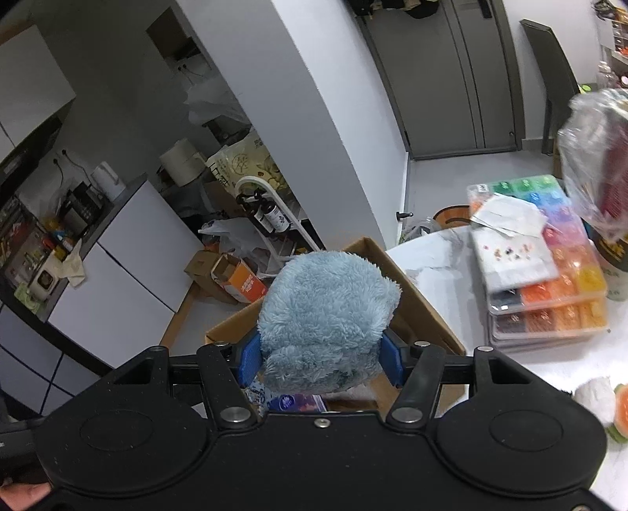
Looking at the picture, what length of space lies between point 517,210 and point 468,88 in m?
1.475

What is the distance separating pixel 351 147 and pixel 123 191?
141.8 cm

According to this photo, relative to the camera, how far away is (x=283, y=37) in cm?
58.2

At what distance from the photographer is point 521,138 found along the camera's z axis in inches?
53.40

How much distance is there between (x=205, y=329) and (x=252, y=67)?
133.5cm

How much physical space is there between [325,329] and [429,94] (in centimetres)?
171.4

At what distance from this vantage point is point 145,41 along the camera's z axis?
1.237 m

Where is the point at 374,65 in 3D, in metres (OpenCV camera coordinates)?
(0.284, -1.055, 1.324)

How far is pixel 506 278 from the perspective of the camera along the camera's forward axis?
0.737ft

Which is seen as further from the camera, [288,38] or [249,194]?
[249,194]

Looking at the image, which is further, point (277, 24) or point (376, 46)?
point (376, 46)

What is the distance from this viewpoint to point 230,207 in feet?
5.397

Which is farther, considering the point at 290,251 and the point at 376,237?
the point at 290,251

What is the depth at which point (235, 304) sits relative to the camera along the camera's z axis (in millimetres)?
1522

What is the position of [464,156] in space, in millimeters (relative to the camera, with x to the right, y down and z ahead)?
(879, -636, 1588)

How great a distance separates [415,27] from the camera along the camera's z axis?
3.610 ft

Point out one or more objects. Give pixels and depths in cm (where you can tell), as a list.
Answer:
- plastic-wrapped canister [605,176]
- small burger toy [620,408]
- open cardboard box [424,310]: 22.0 cm
- white tabletop [431,255]: 36.5 cm
- fluffy blue plush [325,322]: 12.0 cm

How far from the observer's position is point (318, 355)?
11.8 cm
